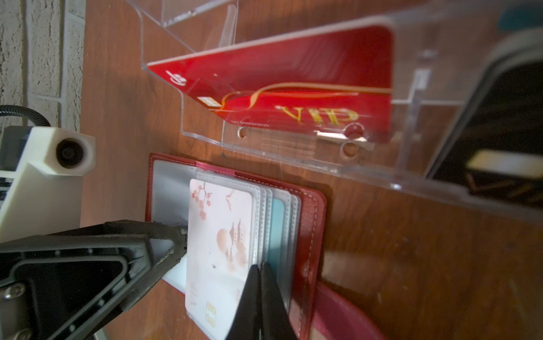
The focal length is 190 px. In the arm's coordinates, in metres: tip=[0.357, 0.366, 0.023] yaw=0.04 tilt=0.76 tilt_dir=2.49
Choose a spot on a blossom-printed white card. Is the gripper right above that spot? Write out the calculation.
Blossom-printed white card: at (218, 235)
Spot straight below the gripper: (275, 261)
Offset right in the image ≈ -0.027 m
Offset up in the image ≈ 0.013 m
Image right, in the arm's axes = (cos(yaw), sin(yaw)) = (cos(0.04), sin(0.04)) = (0.999, 0.040)
Image up, in the arm's axes = (-sin(yaw), cos(yaw)) = (-0.040, 0.999)
Move = offset right × image right + offset up × image up = -0.027 × (0.999, 0.040) + 0.013 × (-0.040, 0.999) = (-0.027, 0.012) m
Goal = tip + move = (0.357, 0.366) + (-0.027, 0.012) = (0.330, 0.378) m
Length of the move = √((-0.027)² + 0.012²) = 0.030 m
Lined up (within 0.02 m)? 0.030 ≥ 0.02, so no
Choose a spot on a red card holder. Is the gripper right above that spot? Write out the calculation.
Red card holder: at (311, 224)
Spot straight below the gripper: (275, 261)
Offset right in the image ≈ 0.021 m
Offset up in the image ≈ 0.023 m
Image right, in the arm's axes = (cos(yaw), sin(yaw)) = (cos(0.04), sin(0.04)) = (0.999, 0.040)
Image up, in the arm's axes = (-sin(yaw), cos(yaw)) = (-0.040, 0.999)
Move = offset right × image right + offset up × image up = 0.021 × (0.999, 0.040) + 0.023 × (-0.040, 0.999) = (0.020, 0.024) m
Goal = tip + move = (0.357, 0.366) + (0.020, 0.024) = (0.377, 0.390) m
Length of the move = √(0.020² + 0.024²) = 0.031 m
Lined up (within 0.02 m)? 0.031 ≥ 0.02, so no
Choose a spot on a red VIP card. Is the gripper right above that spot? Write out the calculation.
Red VIP card: at (308, 88)
Spot straight below the gripper: (275, 261)
Offset right in the image ≈ 0.034 m
Offset up in the image ≈ 0.072 m
Image right, in the arm's axes = (cos(yaw), sin(yaw)) = (cos(0.04), sin(0.04)) = (0.999, 0.040)
Image up, in the arm's axes = (-sin(yaw), cos(yaw)) = (-0.040, 0.999)
Move = offset right × image right + offset up × image up = 0.034 × (0.999, 0.040) + 0.072 × (-0.040, 0.999) = (0.031, 0.073) m
Goal = tip + move = (0.357, 0.366) + (0.031, 0.073) = (0.388, 0.439) m
Length of the move = √(0.031² + 0.073²) = 0.079 m
Lined up (within 0.02 m)? 0.079 ≥ 0.02, so no
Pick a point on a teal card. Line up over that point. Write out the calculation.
Teal card: at (276, 229)
Spot straight below the gripper: (275, 261)
Offset right in the image ≈ 0.008 m
Offset up in the image ≈ 0.022 m
Image right, in the arm's axes = (cos(yaw), sin(yaw)) = (cos(0.04), sin(0.04)) = (0.999, 0.040)
Image up, in the arm's axes = (-sin(yaw), cos(yaw)) = (-0.040, 0.999)
Move = offset right × image right + offset up × image up = 0.008 × (0.999, 0.040) + 0.022 × (-0.040, 0.999) = (0.007, 0.022) m
Goal = tip + move = (0.357, 0.366) + (0.007, 0.022) = (0.364, 0.388) m
Length of the move = √(0.007² + 0.022²) = 0.023 m
Lined up to begin with (within 0.02 m)? 0.023 ≥ 0.02, so no
